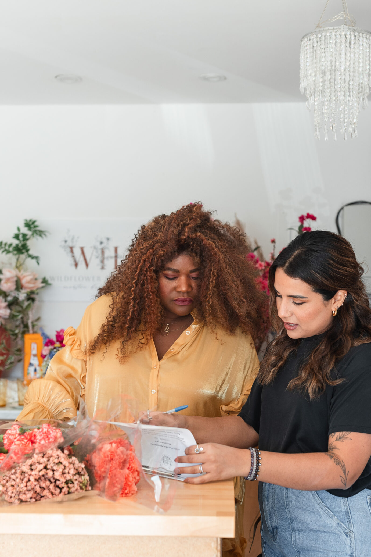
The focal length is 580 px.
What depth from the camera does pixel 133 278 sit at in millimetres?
1917

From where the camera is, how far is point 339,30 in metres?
2.01

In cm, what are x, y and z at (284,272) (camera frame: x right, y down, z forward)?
(26, -2, 150)

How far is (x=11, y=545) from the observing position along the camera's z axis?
3.71 feet

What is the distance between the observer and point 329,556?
1359 millimetres

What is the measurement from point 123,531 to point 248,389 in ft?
3.02

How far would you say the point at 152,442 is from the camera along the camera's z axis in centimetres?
129

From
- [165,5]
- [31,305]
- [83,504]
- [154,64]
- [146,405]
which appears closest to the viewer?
[83,504]

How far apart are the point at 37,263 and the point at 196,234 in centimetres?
189

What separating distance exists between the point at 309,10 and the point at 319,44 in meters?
0.38

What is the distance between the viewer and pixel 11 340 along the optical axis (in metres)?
3.44

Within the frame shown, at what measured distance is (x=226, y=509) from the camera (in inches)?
42.7

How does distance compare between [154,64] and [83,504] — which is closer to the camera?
[83,504]

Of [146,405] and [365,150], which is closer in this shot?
[146,405]

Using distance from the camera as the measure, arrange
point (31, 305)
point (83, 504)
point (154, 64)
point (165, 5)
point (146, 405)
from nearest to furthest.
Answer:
point (83, 504) < point (146, 405) < point (165, 5) < point (154, 64) < point (31, 305)

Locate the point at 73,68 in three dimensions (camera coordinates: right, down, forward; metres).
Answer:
(-0.56, -1.05, 2.94)

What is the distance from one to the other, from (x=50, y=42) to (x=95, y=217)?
43.8 inches

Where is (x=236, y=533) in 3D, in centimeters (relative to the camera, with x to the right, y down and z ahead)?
(16, 81, 181)

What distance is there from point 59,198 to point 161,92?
0.88 meters

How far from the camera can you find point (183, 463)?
4.05 feet

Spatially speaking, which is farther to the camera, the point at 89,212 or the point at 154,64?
the point at 89,212

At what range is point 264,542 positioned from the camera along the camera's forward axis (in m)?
1.57

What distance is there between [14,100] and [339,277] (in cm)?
269
